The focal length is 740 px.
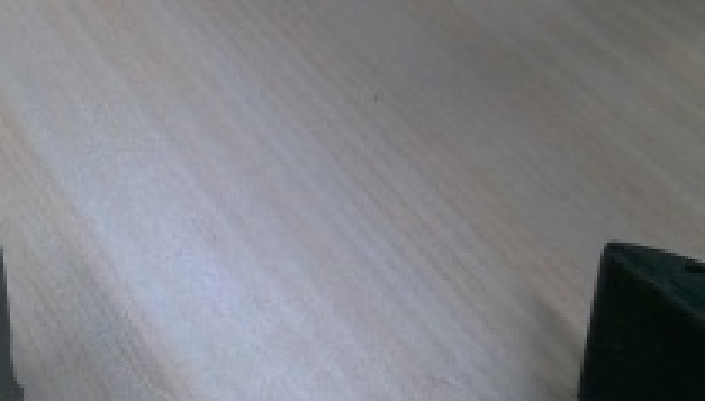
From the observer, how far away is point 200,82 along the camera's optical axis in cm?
12.8

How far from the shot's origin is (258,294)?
0.108 m

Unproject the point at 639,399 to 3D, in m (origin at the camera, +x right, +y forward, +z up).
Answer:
(0.031, 0.085, -0.022)

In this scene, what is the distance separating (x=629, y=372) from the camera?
0.086m

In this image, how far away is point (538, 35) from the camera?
14.2 centimetres

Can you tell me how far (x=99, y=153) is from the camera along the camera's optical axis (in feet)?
0.385

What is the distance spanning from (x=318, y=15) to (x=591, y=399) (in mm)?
81

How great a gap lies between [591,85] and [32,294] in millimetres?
101

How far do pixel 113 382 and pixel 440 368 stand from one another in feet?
0.151

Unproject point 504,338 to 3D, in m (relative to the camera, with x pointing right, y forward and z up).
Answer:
(0.021, 0.109, -0.020)

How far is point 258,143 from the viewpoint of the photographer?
12.2cm

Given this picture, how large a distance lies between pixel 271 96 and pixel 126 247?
3.8 cm

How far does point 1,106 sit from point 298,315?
64 millimetres

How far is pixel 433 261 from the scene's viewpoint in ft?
0.375

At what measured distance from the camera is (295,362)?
0.103 metres

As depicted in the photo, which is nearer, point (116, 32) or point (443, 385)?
point (443, 385)

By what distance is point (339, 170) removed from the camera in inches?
4.77

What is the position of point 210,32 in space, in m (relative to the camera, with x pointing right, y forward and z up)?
(-0.026, 0.134, 0.031)

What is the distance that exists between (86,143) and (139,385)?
44mm

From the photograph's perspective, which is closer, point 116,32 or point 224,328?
point 224,328
